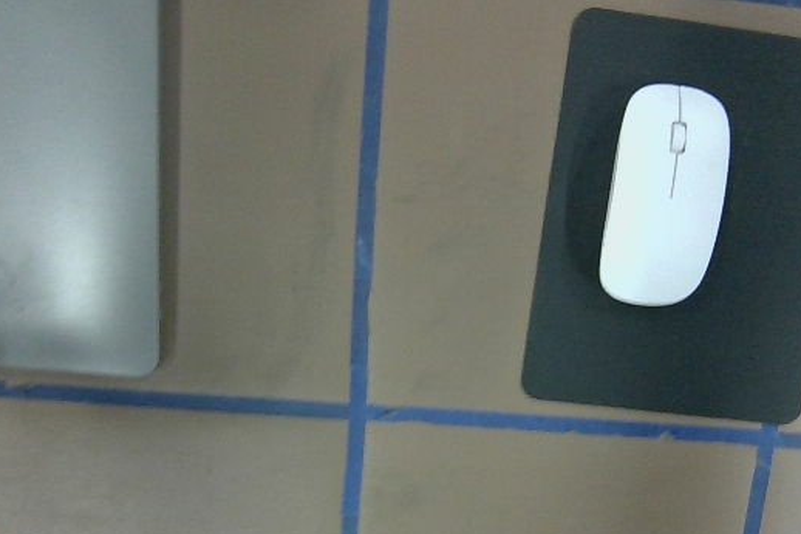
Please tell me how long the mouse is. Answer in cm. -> 11.2
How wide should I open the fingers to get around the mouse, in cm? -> 5.8
